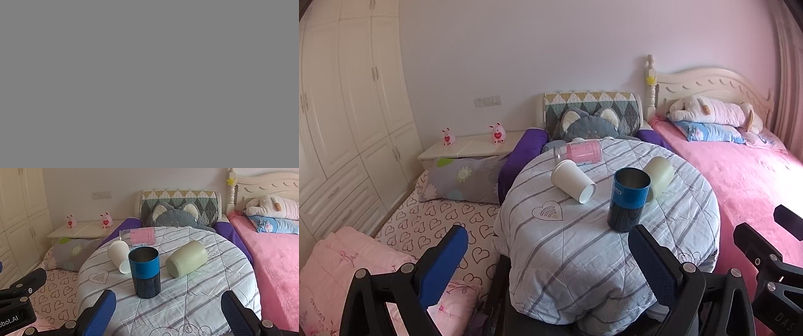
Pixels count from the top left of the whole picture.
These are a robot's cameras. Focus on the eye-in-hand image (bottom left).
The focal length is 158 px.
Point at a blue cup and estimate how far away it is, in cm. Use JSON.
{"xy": [144, 271], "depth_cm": 32.3}
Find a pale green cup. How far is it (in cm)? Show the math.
Location: (186, 262)
Edge pixels: (168, 272), (204, 247)
Apparent span = sqrt((204 - 168)**2 + (272 - 247)**2) = 44 px
Physical span ~ 12.4 cm
Depth = focal length * physical span / apparent span = 158 * 12.4 / 44 = 44.5 cm
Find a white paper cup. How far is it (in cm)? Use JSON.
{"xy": [119, 255], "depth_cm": 44.6}
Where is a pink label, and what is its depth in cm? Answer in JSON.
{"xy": [139, 236], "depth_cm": 57.2}
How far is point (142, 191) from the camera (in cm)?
142.3
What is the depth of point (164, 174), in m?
1.381
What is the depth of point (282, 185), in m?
1.170
